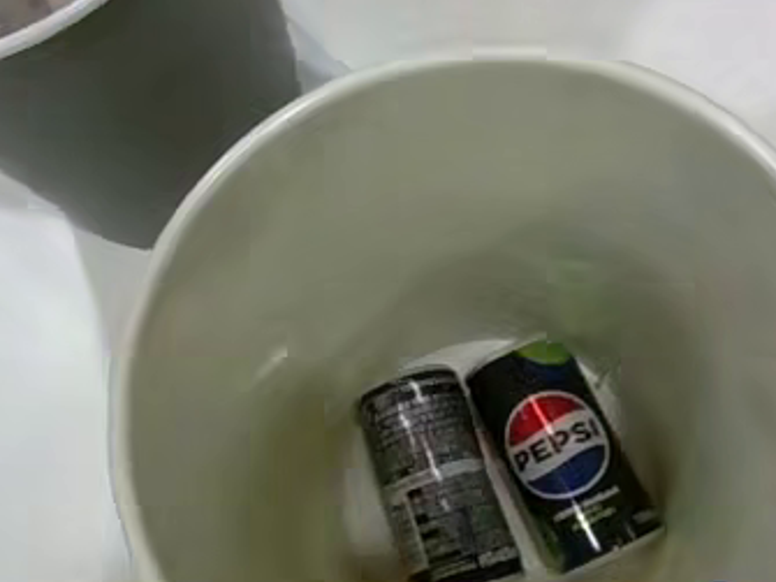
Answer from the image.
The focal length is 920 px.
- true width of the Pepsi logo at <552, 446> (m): 0.04
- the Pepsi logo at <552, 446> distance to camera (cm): 40
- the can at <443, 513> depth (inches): 15
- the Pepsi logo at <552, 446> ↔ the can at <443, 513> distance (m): 0.06
